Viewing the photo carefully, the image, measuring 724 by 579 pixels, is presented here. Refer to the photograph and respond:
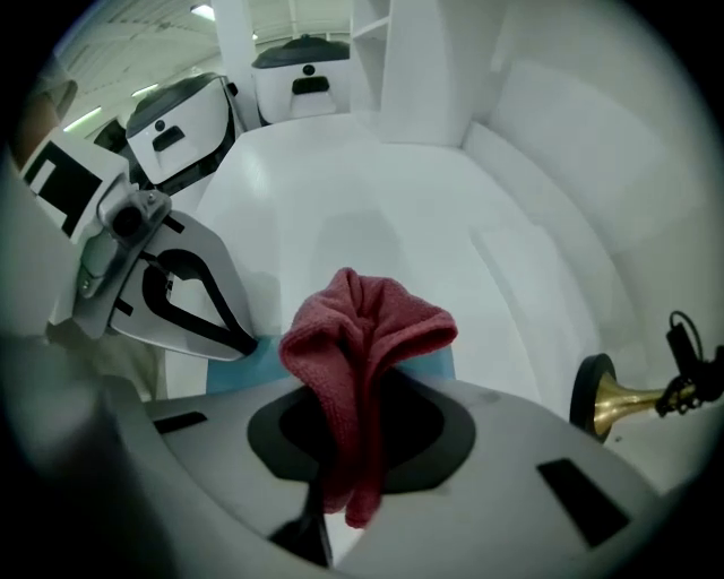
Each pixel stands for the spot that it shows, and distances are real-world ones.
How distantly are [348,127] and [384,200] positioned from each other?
13.57 inches

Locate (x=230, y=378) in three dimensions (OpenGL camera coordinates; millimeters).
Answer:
(-122, -84, -118)

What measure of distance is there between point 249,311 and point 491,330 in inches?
9.68

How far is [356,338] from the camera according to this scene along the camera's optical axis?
9.7 centimetres

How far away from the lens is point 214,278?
3.89 inches

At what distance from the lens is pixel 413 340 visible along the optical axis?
0.09 metres

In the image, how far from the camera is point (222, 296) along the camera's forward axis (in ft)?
0.34

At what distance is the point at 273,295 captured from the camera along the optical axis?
6.25 inches

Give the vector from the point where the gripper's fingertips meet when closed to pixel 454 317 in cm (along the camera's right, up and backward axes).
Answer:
(9.4, 2.1, -4.9)

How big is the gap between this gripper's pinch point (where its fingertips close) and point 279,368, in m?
0.07

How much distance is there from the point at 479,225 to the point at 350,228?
0.601 feet

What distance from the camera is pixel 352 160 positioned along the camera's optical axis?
27.2 cm

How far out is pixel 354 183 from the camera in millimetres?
238

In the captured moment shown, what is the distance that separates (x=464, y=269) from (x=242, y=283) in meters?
0.25

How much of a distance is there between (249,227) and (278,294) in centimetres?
11.7

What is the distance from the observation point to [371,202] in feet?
0.72

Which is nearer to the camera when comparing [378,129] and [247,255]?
[247,255]

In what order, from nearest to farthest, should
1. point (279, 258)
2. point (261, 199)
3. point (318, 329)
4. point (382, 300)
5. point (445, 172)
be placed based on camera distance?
point (318, 329), point (382, 300), point (279, 258), point (261, 199), point (445, 172)

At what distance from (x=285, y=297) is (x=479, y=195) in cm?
33.8

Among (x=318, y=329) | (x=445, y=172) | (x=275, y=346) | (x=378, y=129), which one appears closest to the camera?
(x=318, y=329)

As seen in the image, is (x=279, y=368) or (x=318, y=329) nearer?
(x=318, y=329)

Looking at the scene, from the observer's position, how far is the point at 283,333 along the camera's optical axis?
0.14m

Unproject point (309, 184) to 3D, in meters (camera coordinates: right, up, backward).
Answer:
(-0.088, 0.156, -0.236)

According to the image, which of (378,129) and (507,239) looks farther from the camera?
(378,129)

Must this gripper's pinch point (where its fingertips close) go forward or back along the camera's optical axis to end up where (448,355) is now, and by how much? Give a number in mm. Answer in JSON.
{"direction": "forward", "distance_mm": 29}

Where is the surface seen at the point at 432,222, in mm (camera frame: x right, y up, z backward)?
(88, 83, -208)

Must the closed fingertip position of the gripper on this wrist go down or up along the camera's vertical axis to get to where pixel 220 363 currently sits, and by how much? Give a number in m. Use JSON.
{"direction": "down", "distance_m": 0.021}
